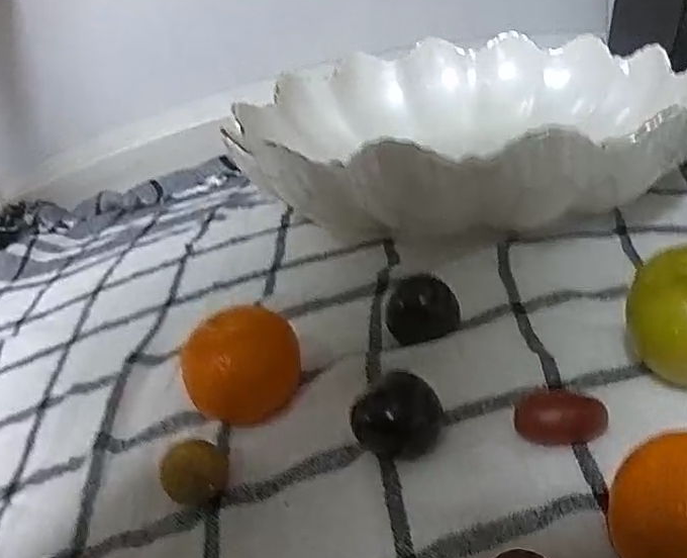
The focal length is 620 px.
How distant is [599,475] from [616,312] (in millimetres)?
88

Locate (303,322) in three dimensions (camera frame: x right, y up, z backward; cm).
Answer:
(-1.8, -1.9, -27.7)

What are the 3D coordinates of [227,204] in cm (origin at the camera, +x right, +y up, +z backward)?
(-8.3, 5.4, -43.7)

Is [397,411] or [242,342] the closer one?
[397,411]

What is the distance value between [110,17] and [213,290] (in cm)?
31.5

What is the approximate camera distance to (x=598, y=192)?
0.860 feet

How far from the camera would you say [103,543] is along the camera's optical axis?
7.59 inches

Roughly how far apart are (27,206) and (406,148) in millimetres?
421

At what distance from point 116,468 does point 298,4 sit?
0.41m

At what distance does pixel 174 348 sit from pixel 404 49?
1.149ft

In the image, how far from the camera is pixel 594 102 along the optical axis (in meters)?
0.40

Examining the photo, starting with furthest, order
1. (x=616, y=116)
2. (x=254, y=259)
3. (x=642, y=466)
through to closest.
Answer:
(x=616, y=116), (x=254, y=259), (x=642, y=466)

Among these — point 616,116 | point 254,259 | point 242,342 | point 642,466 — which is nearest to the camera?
point 642,466

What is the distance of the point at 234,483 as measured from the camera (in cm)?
20.1

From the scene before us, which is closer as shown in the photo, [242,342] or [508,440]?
[508,440]

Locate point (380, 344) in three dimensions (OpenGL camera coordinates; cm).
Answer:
(1.5, -2.6, -24.8)

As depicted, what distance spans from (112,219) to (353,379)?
337 millimetres

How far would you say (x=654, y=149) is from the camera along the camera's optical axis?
0.24 metres

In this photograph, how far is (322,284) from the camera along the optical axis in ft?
0.99

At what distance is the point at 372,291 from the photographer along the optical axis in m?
0.28

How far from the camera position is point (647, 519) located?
119mm

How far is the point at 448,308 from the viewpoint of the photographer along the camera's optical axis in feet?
0.77

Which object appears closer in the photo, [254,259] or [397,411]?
[397,411]
